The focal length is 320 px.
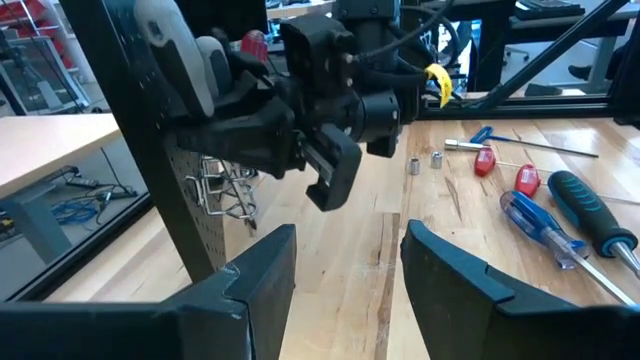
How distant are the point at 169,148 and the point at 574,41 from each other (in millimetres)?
634

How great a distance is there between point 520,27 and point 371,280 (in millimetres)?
1014

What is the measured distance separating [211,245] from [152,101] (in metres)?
0.123

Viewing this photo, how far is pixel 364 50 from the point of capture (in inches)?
11.34

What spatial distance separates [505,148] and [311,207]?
1.083 feet

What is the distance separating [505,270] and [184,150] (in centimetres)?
30.3

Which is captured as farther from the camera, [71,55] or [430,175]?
[71,55]

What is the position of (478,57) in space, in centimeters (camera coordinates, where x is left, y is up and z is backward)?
(-51.3, 41.4, -105.9)

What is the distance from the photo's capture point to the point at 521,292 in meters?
0.063

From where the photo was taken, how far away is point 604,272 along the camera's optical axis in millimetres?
292

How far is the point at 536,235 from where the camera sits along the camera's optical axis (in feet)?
1.074

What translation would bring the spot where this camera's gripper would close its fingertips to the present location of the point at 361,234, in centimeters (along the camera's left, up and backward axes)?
(-3.5, -4.1, -26.8)

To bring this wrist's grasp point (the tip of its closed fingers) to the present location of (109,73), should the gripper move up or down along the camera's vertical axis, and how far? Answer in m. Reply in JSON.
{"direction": "up", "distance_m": 0.078}

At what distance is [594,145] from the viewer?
1.608 feet

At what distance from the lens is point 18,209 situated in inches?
39.69

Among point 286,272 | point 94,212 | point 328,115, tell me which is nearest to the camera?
point 286,272

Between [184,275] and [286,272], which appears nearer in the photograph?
[286,272]

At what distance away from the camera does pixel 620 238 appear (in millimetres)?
291

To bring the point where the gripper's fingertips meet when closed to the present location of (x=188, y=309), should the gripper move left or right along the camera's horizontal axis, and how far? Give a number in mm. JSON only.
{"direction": "left", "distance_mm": 25}

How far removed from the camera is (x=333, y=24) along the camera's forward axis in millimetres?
241

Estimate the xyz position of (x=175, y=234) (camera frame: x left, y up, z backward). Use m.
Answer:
(0.104, -0.036, -0.228)

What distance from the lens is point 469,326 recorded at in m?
0.067

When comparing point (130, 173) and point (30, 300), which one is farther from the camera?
point (130, 173)

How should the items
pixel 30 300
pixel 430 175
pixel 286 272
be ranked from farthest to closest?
1. pixel 430 175
2. pixel 30 300
3. pixel 286 272

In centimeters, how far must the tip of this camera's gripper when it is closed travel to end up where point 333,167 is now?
11.3

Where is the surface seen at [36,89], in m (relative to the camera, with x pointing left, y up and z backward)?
(2.504, 0.821, -2.807)

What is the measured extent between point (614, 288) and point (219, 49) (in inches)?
14.47
